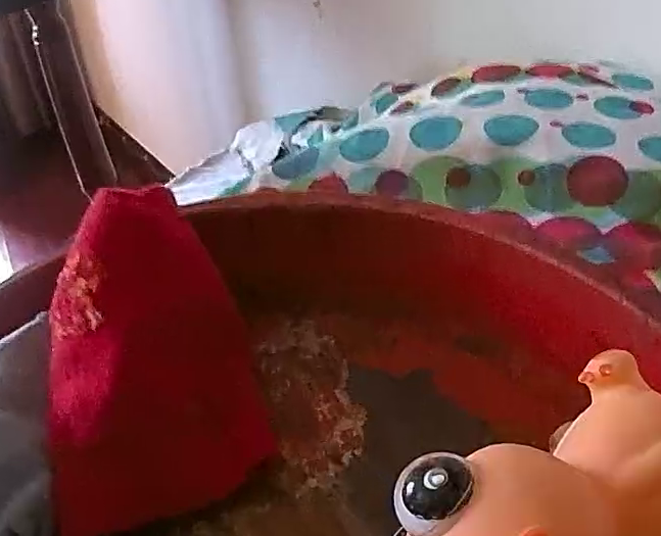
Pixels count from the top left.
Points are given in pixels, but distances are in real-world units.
* **point (186,112) to point (351,300) straight line:** 1045 mm.
* **point (186,112) distance from viewpoint:** 1176 mm.
* **point (351,300) camera depth:** 225 mm.
* **camera depth of point (512,405):** 181 mm.
